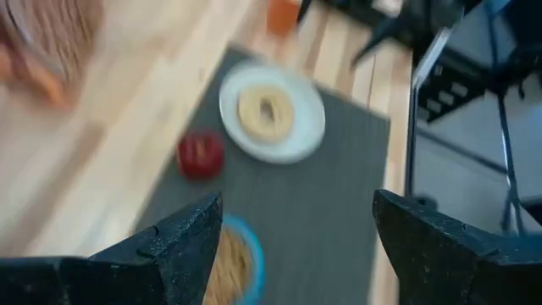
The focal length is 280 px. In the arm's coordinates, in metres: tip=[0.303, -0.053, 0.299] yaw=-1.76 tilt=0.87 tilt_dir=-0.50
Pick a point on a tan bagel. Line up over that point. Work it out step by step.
Tan bagel: at (266, 107)
Where the gripper would land: (206, 265)
Error right in the image ≈ 0.069 m
Error up in the image ≈ 0.248 m
Image right, in the arm's axes = (cos(yaw), sin(yaw)) = (cos(-1.76), sin(-1.76)) = (-0.188, -0.982)
Image up, in the arm's axes = (-sin(yaw), cos(yaw)) = (0.982, -0.188)
Move = error right × image right + error up × image up = 0.069 × (-0.188, -0.982) + 0.248 × (0.982, -0.188) = (0.231, -0.114) m
Target = tip + move = (0.303, -0.053) + (0.231, -0.114) = (0.534, -0.167) m
Length of the move = √(0.231² + (-0.114)²) = 0.258 m
Lined up to begin with (within 0.02 m)? 0.258 ≥ 0.02, so no
